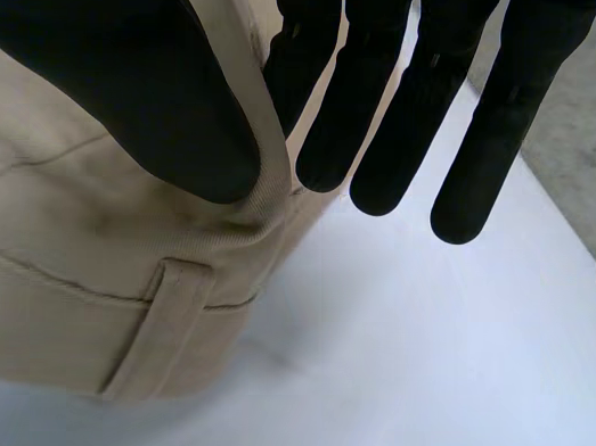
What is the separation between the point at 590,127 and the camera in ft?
1.75

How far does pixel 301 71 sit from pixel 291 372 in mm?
160

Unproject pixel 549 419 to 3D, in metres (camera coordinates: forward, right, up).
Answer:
(0.326, 0.190, -0.148)

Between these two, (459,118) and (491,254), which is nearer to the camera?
(491,254)

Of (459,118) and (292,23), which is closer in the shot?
(292,23)

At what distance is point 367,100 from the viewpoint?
137 millimetres

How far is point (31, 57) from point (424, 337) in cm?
28.5

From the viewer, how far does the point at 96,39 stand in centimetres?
6.5

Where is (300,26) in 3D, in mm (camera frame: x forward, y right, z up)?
(134, 1, 58)

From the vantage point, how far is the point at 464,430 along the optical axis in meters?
0.28

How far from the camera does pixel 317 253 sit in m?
0.29

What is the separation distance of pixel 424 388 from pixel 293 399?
0.318 feet

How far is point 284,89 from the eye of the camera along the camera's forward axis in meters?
0.14

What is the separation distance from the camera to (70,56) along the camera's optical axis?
66mm

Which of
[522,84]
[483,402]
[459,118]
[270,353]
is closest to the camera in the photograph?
[522,84]

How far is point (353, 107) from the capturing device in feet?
0.45
